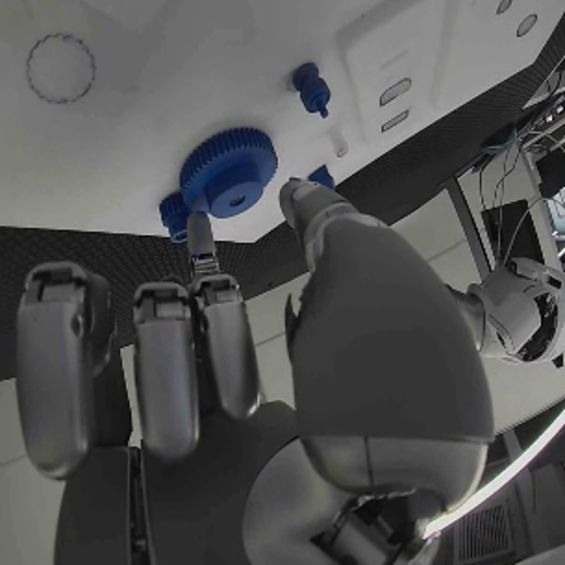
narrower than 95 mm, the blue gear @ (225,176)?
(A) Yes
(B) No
A
